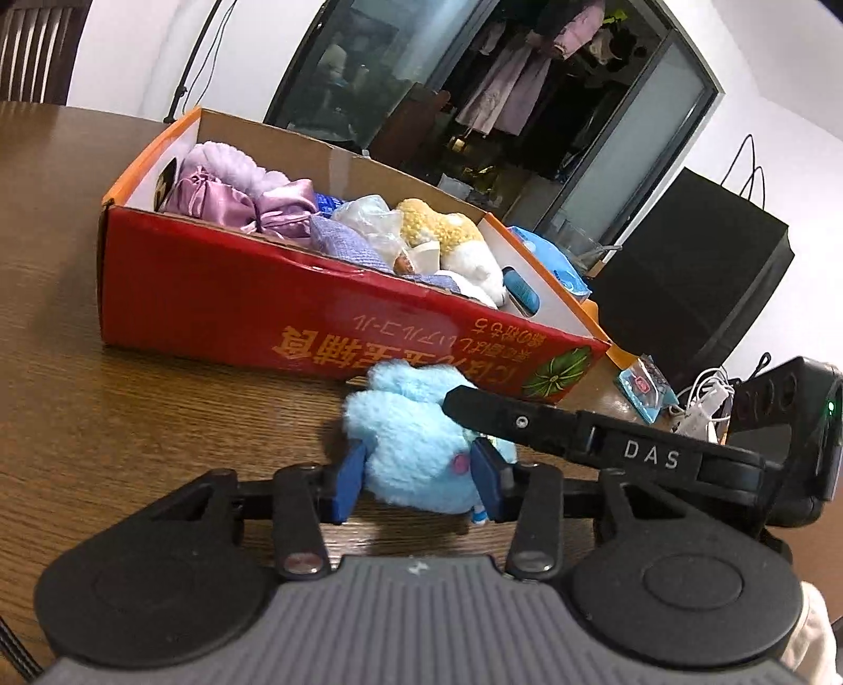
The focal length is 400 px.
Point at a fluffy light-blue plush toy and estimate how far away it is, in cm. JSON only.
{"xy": [417, 465], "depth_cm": 14.4}
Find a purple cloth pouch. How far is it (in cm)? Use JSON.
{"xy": [200, 196], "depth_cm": 18.8}
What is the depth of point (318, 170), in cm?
32.2
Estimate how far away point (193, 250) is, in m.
0.123
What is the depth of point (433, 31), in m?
1.357
